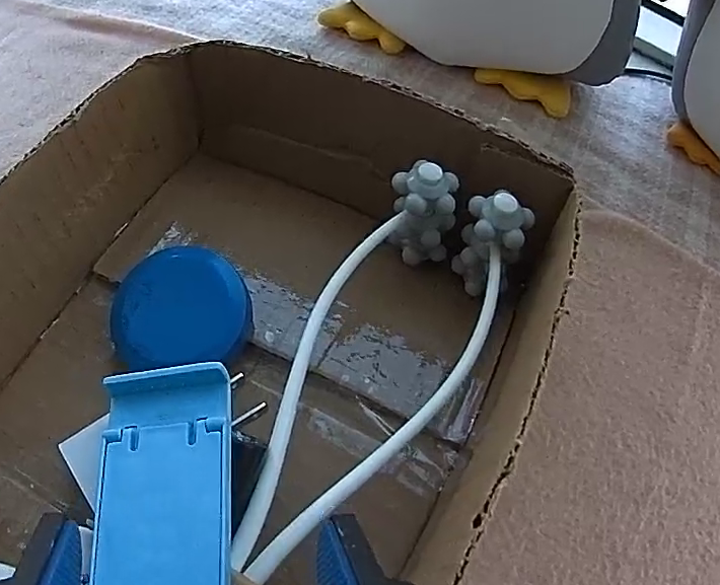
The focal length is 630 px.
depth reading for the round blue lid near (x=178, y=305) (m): 0.21
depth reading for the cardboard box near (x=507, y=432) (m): 0.16
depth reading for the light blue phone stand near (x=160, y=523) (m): 0.14
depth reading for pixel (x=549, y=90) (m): 0.33
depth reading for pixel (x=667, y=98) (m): 0.36
